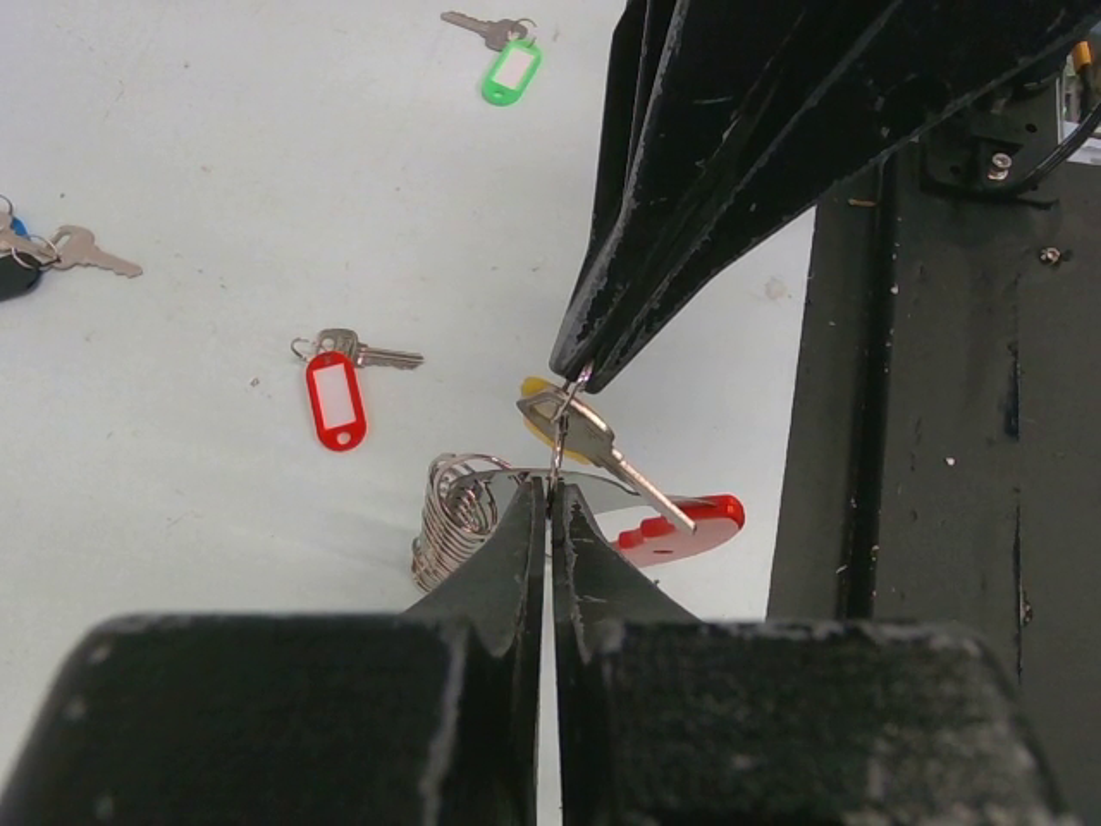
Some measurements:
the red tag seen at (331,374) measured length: 0.047 metres
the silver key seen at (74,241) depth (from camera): 0.340 metres
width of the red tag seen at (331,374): 0.022 metres
